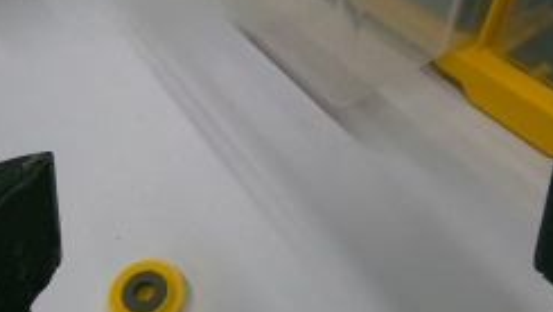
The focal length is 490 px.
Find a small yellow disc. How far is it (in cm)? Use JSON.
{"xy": [147, 295], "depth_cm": 19.6}
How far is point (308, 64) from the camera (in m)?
0.238
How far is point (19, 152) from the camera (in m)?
0.253
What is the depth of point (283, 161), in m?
0.242
